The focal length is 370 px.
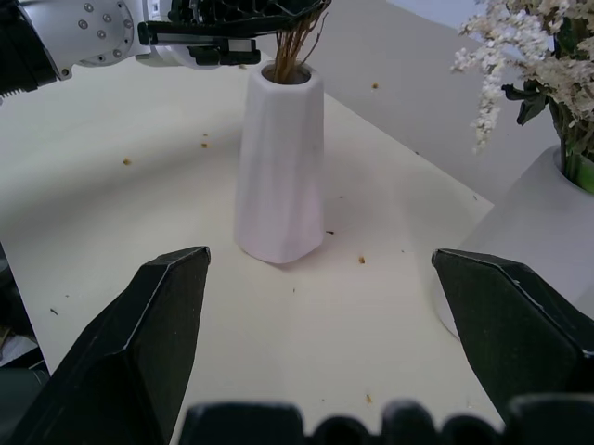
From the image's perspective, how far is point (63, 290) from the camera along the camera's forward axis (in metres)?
0.269

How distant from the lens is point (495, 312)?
0.247ft

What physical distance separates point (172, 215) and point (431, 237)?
24.2 centimetres

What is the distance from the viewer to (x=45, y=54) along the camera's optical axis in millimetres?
239

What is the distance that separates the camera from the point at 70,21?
0.785 feet

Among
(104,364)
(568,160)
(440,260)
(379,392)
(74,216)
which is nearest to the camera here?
(104,364)

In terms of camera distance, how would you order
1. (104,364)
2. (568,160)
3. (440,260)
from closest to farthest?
(104,364)
(440,260)
(568,160)

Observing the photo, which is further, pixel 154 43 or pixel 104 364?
pixel 154 43

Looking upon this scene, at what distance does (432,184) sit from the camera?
15.99 inches

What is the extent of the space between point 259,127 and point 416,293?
18.6cm

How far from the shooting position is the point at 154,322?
6.5cm

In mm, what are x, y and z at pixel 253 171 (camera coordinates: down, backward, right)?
(-35, -249, -26)

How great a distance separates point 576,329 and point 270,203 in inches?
8.30

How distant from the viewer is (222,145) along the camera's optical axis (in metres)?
0.408

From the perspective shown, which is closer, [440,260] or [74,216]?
[440,260]

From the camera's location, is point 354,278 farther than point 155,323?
Yes

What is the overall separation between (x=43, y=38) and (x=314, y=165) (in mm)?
194

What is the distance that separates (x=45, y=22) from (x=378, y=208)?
0.301 m

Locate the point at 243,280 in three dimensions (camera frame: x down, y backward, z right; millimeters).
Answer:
(46, -292, -39)

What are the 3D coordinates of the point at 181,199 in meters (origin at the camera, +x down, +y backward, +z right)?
(-0.021, -0.344, -0.104)

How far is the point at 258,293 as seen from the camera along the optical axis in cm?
28.7

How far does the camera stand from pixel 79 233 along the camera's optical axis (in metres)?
0.306
